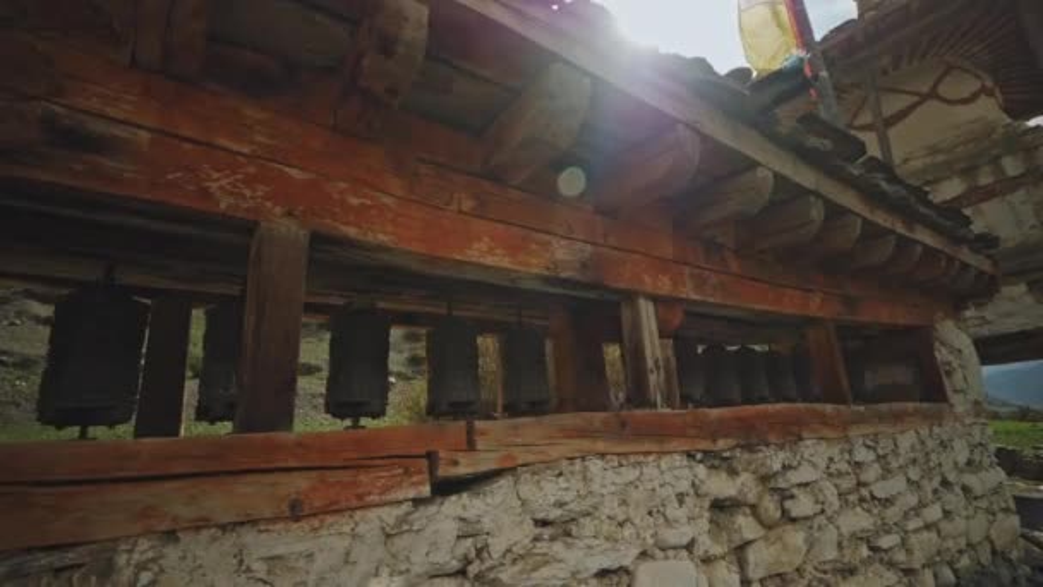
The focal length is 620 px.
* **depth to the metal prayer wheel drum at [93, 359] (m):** 1.505
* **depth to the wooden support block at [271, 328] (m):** 1.400
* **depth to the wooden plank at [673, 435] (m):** 2.055
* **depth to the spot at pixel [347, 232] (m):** 1.549
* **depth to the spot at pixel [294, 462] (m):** 1.327
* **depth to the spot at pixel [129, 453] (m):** 1.176
